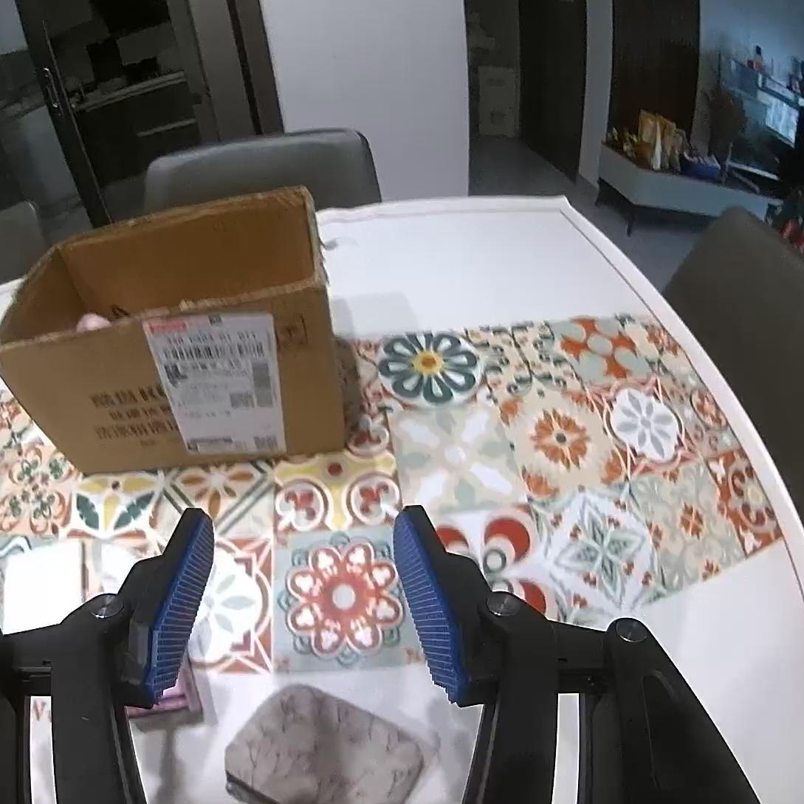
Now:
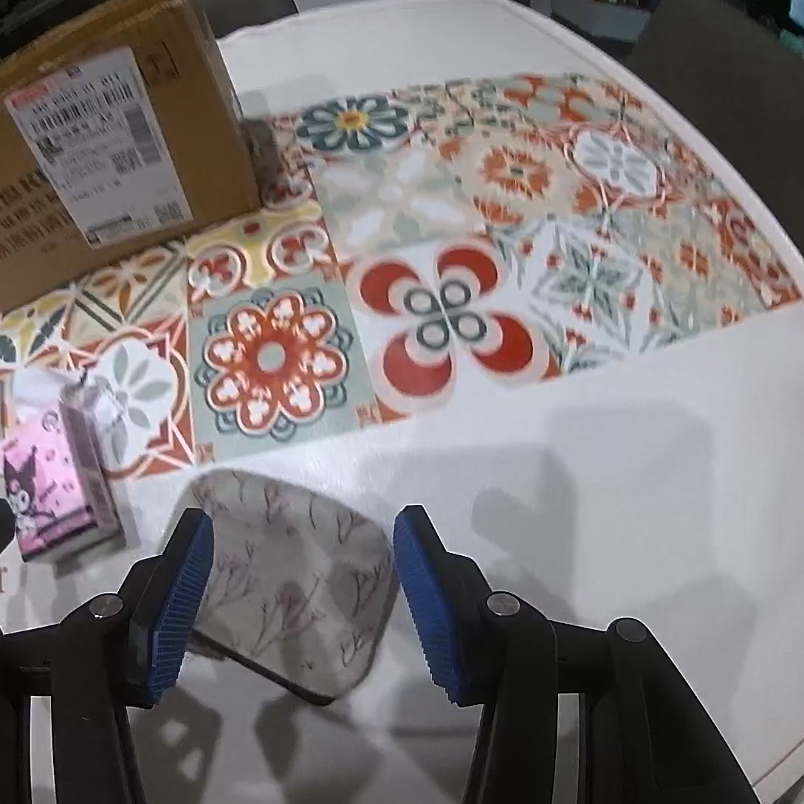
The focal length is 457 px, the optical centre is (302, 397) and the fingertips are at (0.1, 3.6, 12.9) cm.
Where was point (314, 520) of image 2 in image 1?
[370, 735]
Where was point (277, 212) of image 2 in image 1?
[357, 457]
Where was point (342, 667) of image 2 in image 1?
out of view
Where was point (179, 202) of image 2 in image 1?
[278, 437]
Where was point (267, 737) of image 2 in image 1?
out of view
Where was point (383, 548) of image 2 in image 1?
[417, 755]
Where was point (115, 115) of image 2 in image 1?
[243, 364]
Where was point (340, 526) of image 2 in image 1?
[389, 741]
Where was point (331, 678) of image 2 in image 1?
out of view
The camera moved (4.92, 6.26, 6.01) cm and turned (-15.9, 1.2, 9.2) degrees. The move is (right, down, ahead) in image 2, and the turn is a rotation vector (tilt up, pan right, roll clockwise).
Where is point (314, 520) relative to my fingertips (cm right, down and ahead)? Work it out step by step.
Same point in image 1: (370, 735)
Lens distortion: too large to triangulate
Depth ≈ 16.4 cm
Right of the camera = (x - centre x) · depth / focal length = (314 - 302) · 16.4 / 457 = 0.4 cm
Down from the camera = (y - centre y) · depth / focal length = (520 - 397) · 16.4 / 457 = 4.4 cm
From the fingertips = (right, down, depth) - fingertips = (0.4, 4.4, 16.4) - (0.1, 3.6, 12.9) = (0.3, 0.8, 3.5) cm
If I closed now, would that point be between the fingertips? no
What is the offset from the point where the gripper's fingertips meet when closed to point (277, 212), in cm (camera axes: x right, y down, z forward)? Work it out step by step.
Same point in image 1: (357, 457)
Lens distortion: too large to triangulate
Depth ≈ 27.5 cm
Right of the camera ≈ -1.6 cm
Down from the camera ≈ -11.8 cm
From the fingertips = (right, down, depth) - fingertips = (-1.6, -11.8, 27.5) - (0.1, 3.6, 12.9) = (-1.7, -15.4, 14.6) cm
If I closed now, would that point be between the fingertips? no
